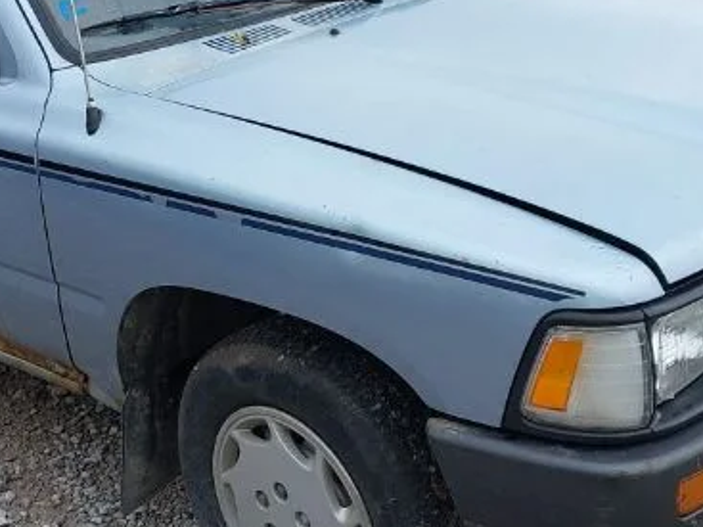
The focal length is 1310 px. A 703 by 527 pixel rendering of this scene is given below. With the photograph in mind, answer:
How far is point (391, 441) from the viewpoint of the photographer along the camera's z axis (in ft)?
8.39

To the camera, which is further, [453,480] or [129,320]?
[129,320]

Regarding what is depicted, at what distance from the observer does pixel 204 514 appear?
307cm

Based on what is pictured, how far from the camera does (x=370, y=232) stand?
2.42 meters

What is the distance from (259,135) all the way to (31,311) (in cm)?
89

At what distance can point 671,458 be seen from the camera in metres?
2.32

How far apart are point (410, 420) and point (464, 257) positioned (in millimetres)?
416

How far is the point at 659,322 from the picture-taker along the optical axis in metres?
2.30

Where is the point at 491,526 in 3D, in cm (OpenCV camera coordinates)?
(25, 48, 245)

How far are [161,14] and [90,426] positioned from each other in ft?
4.65

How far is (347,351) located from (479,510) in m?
0.42

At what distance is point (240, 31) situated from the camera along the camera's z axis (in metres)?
3.20

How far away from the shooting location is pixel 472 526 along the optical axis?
2.48m

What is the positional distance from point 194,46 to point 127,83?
0.24 meters

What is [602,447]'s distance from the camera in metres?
2.34

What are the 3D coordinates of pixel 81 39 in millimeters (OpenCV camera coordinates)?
(-646, -537, 3084)

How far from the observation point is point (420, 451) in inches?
101

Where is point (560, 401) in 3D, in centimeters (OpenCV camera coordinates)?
(36, 24, 232)

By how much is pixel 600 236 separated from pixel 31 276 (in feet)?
4.82
